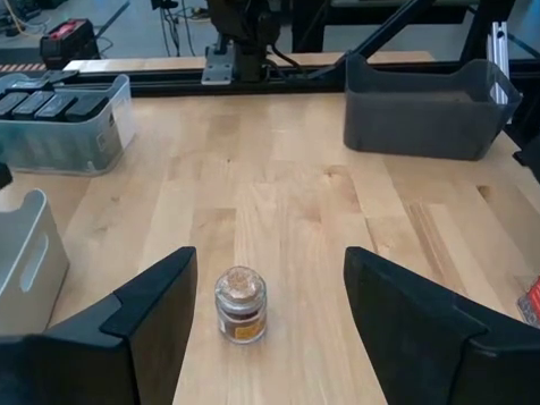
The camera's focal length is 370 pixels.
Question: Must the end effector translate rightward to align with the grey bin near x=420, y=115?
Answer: yes

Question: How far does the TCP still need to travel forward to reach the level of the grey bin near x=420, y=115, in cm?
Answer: 35.4cm

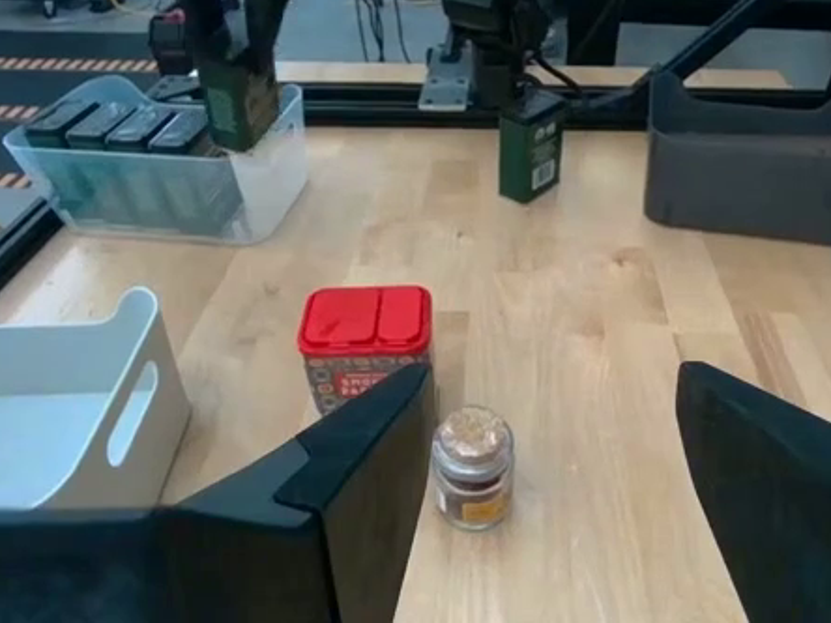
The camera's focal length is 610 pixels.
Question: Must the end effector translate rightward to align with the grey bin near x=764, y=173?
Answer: yes

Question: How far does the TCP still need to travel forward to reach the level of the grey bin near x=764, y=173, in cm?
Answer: 36.9cm

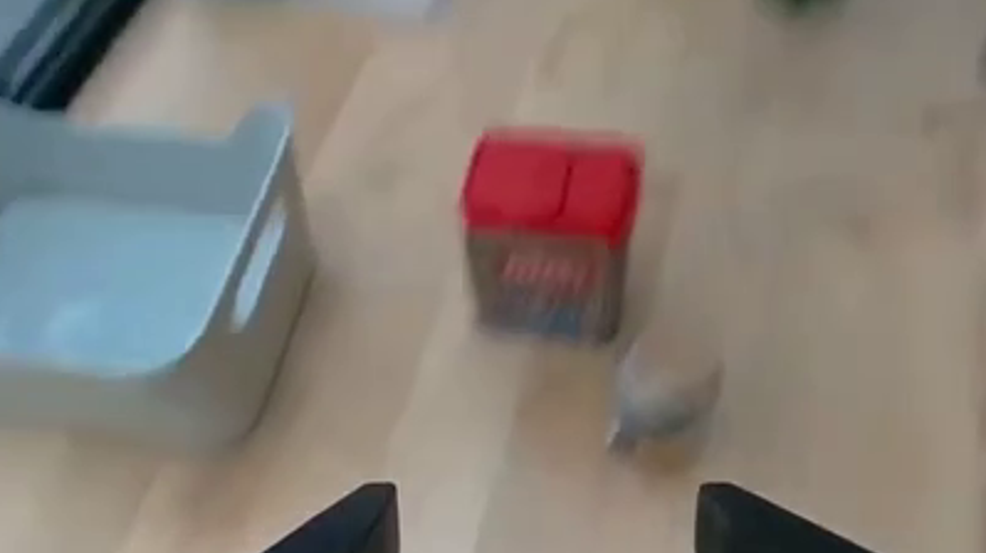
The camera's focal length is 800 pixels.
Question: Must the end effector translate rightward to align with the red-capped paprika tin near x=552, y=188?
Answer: yes

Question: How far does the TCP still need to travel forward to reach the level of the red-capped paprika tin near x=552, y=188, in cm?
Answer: 20.7cm

